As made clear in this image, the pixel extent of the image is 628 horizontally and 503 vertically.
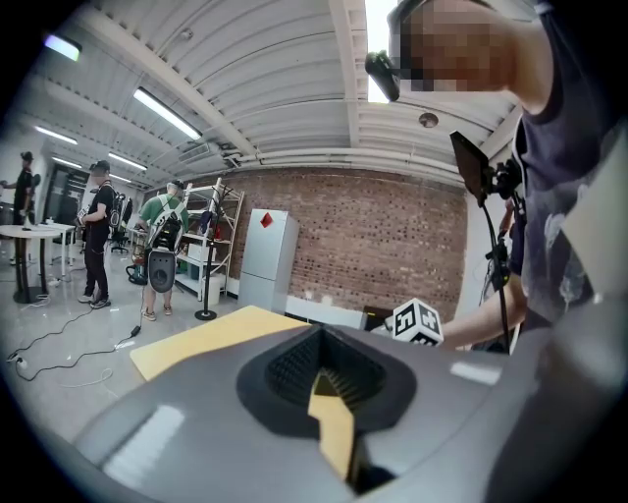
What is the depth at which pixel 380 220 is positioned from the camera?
1.99m

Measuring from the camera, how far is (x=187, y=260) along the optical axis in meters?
2.01

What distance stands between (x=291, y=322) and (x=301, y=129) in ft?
8.15

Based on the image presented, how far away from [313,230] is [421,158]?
1.78 meters

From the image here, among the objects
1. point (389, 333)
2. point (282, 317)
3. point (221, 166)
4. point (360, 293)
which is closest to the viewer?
point (389, 333)

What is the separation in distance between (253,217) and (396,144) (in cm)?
229.5

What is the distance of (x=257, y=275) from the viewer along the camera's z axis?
1712 mm

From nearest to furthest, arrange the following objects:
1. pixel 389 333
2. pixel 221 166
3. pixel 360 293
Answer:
pixel 389 333, pixel 360 293, pixel 221 166

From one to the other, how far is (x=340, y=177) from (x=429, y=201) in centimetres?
140.0

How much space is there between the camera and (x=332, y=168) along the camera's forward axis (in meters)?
2.20

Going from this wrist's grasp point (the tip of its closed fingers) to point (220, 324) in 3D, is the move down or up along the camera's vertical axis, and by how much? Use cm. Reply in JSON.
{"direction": "down", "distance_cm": 23.2}

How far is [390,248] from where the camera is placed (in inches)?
75.99

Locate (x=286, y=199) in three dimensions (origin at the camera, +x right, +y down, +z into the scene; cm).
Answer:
(-53.9, -84.7, 234.2)

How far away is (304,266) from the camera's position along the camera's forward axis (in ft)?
7.20

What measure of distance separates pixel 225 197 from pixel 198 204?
1103 millimetres

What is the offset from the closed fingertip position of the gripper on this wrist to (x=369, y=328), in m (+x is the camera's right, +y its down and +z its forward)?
(0.564, 0.822, 1.404)

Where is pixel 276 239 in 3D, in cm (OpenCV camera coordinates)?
(-49.5, -13.9, 168.7)

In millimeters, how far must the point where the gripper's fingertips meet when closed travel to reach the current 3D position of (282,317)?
672

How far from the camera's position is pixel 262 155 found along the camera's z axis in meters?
2.05

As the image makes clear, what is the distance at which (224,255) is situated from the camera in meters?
2.51

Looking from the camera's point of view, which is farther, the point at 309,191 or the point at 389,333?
the point at 309,191

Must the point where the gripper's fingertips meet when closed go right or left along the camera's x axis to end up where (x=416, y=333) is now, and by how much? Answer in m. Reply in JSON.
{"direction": "right", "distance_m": 0.142}

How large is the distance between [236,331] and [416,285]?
213.0cm

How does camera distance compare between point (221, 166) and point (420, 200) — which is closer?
point (420, 200)

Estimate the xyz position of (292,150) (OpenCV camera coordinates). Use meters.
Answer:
(-0.377, -1.470, 1.911)

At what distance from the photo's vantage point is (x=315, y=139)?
2.04m

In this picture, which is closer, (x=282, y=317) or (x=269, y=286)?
(x=282, y=317)
